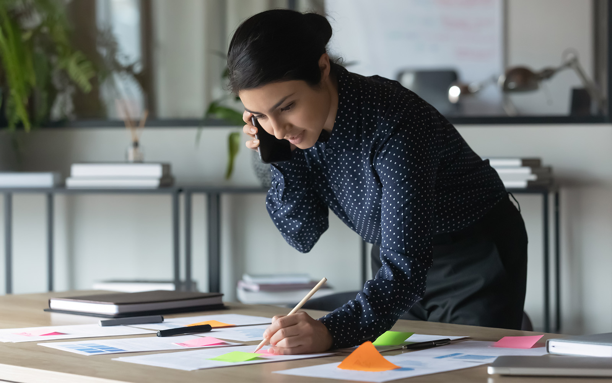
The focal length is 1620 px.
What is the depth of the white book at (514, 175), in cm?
450.5
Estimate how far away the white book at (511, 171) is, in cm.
452.3
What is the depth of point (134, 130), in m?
5.459
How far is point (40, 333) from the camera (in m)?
2.964
